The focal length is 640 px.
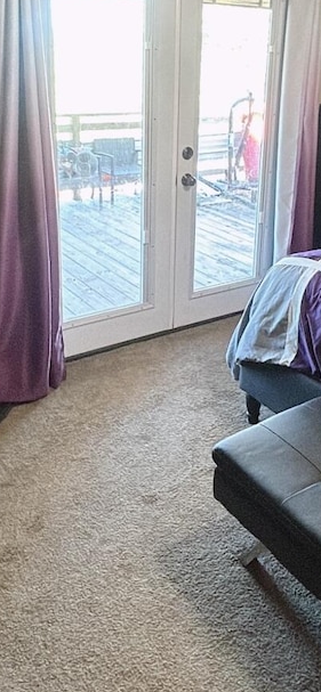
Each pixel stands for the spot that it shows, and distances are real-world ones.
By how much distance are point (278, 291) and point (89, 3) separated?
1.48 m

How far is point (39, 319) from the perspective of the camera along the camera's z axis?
277 cm

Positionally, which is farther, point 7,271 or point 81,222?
point 81,222

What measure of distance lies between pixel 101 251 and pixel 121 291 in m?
0.24

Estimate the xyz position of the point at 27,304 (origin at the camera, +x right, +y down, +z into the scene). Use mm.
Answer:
(-554, -193, 2719)

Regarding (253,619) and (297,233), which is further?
(297,233)

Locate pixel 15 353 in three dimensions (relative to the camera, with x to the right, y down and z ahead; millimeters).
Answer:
(-605, 9, 2761)

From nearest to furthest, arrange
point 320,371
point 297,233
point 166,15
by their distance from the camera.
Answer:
point 320,371, point 166,15, point 297,233

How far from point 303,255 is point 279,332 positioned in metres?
0.34

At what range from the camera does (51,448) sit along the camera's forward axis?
260 cm

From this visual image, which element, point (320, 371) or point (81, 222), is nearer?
point (320, 371)

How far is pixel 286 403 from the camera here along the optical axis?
2449 millimetres

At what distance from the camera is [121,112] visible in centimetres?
286

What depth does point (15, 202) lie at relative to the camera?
98.8 inches

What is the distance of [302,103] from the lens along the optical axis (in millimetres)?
3172

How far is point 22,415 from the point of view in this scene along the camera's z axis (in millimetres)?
2798

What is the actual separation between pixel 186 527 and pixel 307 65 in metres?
2.32

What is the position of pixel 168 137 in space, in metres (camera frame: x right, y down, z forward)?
(0.04, -1.03, 2.98)

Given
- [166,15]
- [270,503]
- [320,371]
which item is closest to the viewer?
[270,503]

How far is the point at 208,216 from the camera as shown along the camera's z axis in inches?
137

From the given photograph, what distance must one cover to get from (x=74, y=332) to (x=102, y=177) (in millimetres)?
762

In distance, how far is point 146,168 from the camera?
3.02 meters

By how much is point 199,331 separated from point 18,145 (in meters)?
1.51
